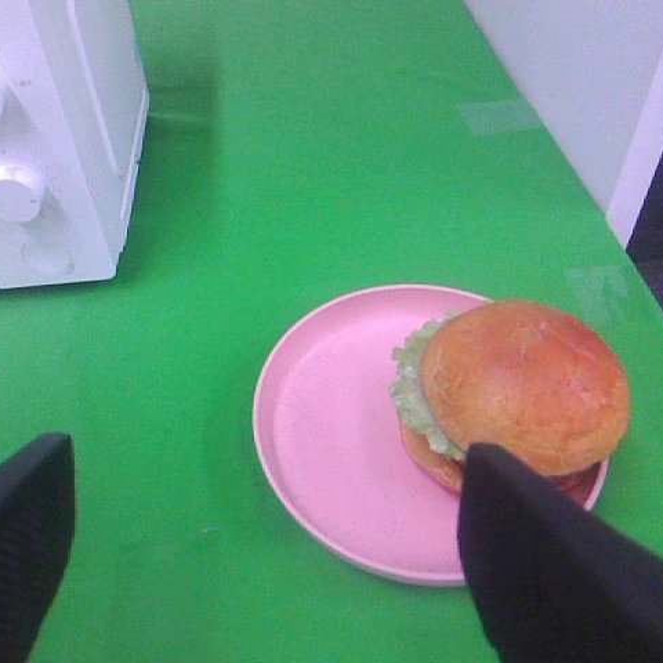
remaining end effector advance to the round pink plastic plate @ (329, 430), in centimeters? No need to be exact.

Along the gripper's pointing direction, the round pink plastic plate @ (329, 430) lies ahead of the fingertips by 28 cm.

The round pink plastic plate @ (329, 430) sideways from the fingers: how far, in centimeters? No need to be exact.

The horizontal offset in the image from the tool tip to the round pink plastic plate @ (329, 430) is 4 cm to the right.

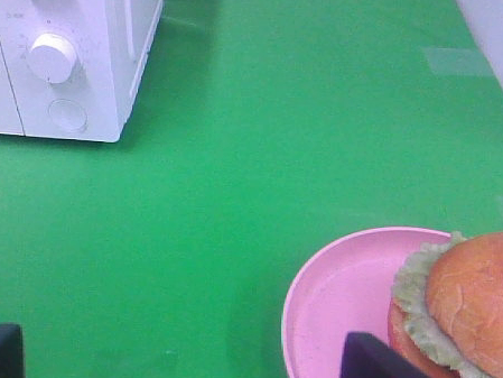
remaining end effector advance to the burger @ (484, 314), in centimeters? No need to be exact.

Along the gripper's pointing direction, the burger @ (484, 314) lies ahead of the fingertips by 18 cm.

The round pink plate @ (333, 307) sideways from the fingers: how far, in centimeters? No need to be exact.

The horizontal offset in the image from the tool tip to the round pink plate @ (333, 307) is 11 cm to the right.

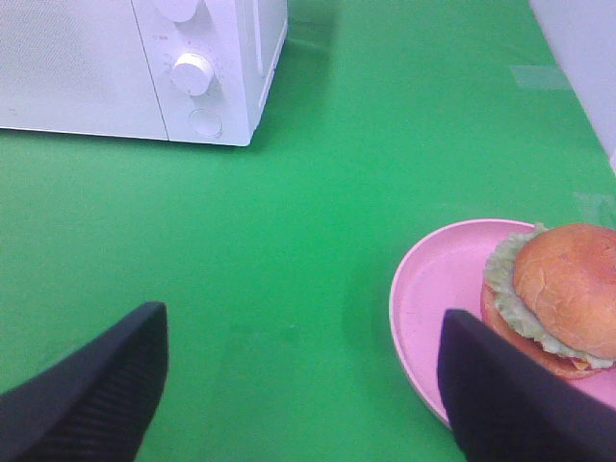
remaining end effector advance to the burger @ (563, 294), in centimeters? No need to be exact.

Along the gripper's pointing direction, the burger @ (563, 294) lies ahead of the fingertips by 18 cm.

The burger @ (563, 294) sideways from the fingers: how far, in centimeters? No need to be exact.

The horizontal offset in the image from the tool tip to the burger @ (563, 294) is 18 cm to the right.

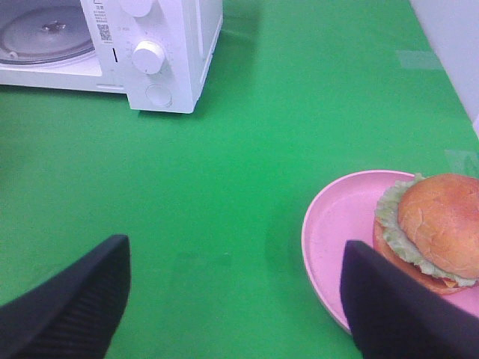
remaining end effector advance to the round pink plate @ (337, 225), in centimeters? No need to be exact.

Along the gripper's pointing direction, the round pink plate @ (337, 225) lies ahead of the fingertips by 26 cm.

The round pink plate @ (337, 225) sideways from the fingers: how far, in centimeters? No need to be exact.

The horizontal offset in the image from the tool tip to the round pink plate @ (337, 225) is 11 cm to the right.

